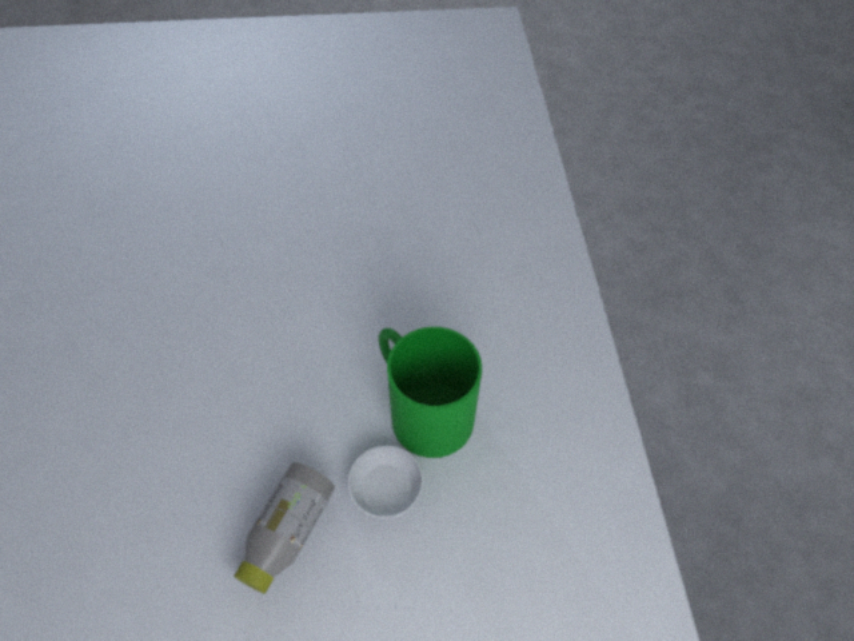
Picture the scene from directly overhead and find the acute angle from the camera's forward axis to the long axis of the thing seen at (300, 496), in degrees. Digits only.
24
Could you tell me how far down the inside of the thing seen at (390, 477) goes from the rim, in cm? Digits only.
1.8
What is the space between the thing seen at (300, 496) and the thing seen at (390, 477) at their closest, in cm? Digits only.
1.1
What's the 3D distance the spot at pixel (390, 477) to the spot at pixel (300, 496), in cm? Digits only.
9.0
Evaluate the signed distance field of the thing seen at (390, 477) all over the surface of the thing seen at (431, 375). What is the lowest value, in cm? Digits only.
0.8
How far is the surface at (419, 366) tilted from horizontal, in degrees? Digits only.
90
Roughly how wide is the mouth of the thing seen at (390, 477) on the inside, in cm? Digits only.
6.4
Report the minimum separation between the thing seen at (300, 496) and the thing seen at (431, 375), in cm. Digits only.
7.5
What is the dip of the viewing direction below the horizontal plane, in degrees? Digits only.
56
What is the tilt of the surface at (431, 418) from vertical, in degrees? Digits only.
0
